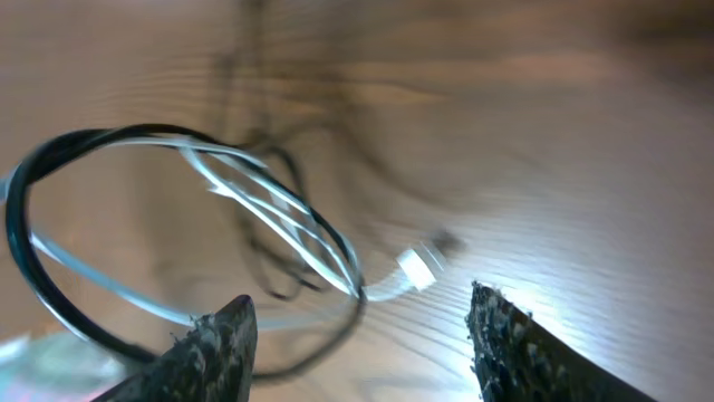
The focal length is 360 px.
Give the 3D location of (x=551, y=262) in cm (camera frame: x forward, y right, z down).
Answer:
(19.5, 10.7, 3.4)

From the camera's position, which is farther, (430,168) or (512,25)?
(430,168)

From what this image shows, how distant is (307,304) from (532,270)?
199 mm

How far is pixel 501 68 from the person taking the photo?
200mm

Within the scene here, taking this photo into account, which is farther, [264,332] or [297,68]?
[264,332]

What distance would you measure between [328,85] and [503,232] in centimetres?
16.8

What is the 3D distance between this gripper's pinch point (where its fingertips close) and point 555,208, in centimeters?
14.6

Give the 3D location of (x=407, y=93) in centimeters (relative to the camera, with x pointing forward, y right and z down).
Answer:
(23.9, 3.6, -7.0)

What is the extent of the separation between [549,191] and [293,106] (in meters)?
0.21

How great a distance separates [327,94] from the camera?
284 mm

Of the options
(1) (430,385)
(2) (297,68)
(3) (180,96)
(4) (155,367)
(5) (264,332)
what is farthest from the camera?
(3) (180,96)

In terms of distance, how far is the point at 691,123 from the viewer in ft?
0.50

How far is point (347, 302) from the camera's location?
296 millimetres

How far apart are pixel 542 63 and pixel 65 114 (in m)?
0.93

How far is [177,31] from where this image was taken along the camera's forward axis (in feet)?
1.38

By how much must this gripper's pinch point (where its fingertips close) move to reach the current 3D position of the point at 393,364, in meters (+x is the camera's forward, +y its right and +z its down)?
(0.178, 0.030, 0.090)

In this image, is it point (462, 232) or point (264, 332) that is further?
point (264, 332)

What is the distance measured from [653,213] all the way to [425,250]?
122mm

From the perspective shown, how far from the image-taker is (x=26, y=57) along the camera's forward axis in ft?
2.54

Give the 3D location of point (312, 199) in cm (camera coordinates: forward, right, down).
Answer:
(30.8, -3.5, 0.0)

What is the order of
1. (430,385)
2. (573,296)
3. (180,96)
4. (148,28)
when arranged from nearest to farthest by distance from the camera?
(573,296) < (430,385) < (180,96) < (148,28)

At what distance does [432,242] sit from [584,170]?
0.10 meters

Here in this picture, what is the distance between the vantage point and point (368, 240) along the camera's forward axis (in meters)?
0.27

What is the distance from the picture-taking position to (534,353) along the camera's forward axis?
0.217 feet

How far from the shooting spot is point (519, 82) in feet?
0.64

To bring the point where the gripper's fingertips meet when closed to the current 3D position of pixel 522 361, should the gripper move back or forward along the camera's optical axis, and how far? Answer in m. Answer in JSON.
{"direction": "back", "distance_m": 0.027}

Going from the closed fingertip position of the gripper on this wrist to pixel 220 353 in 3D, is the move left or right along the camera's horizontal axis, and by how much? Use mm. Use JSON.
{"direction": "left", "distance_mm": 31}
